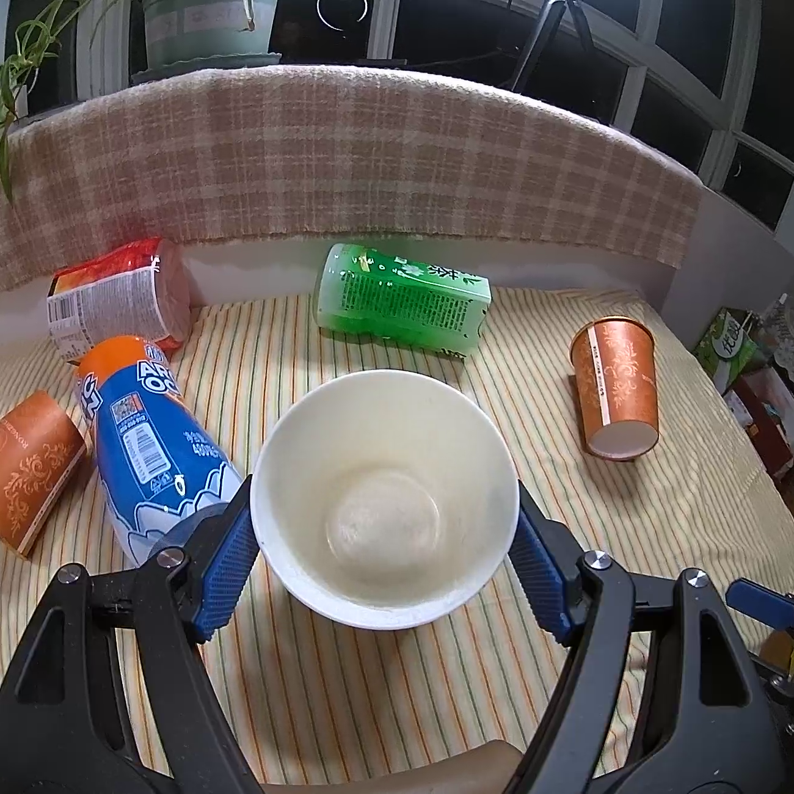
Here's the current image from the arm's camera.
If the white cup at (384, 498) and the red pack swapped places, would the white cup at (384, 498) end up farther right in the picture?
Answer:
No
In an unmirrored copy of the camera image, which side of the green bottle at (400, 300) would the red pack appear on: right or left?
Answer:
Left
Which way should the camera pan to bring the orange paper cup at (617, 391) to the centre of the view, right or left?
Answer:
Right
